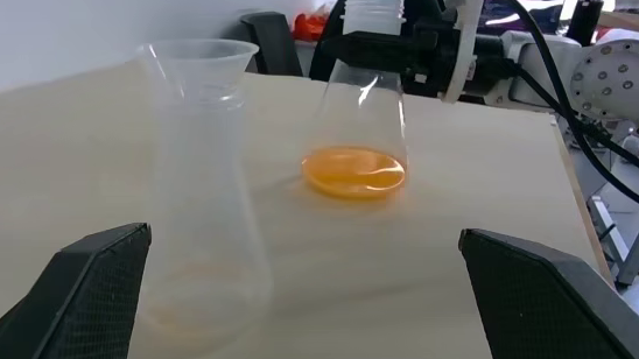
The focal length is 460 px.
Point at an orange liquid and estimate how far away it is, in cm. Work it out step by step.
Pixel: (350, 173)
Edge pixels: (303, 173), (405, 173)
Size in pixels = 405 - 303 = 102 px
Real size ~ 8.5 cm
Depth = focal length * real size / size in pixels = 460 * 8.5 / 102 = 38.3 cm
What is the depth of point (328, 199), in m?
0.394
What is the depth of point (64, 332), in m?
0.062
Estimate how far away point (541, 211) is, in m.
0.399
